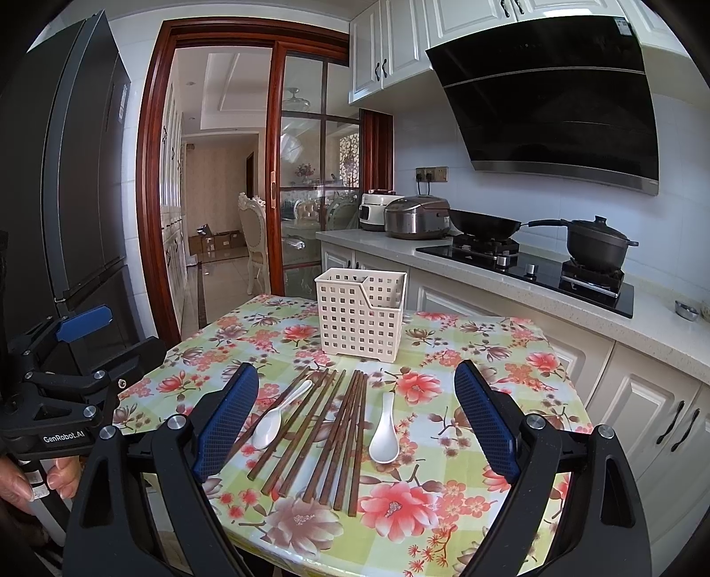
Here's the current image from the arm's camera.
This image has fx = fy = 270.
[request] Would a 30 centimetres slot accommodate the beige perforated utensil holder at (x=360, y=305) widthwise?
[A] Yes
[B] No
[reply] [A]
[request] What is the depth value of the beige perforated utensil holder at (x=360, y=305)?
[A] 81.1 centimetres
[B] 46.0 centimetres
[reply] [B]
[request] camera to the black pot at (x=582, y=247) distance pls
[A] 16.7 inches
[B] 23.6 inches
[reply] [B]
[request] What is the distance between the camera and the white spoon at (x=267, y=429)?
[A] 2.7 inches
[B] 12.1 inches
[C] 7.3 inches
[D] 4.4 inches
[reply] [B]
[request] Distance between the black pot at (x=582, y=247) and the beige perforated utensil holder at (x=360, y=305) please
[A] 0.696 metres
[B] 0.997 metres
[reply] [A]
